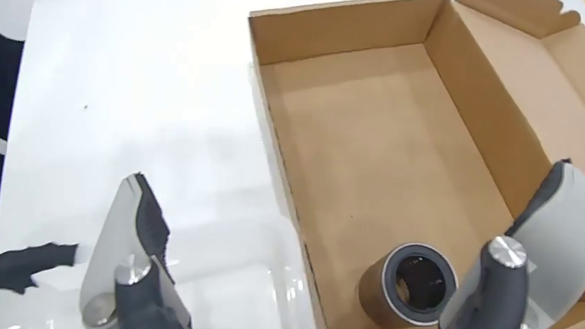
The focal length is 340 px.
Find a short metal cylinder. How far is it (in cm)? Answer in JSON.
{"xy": [423, 293], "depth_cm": 23.7}
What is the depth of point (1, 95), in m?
0.458
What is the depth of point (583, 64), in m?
0.430
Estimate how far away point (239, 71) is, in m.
0.359
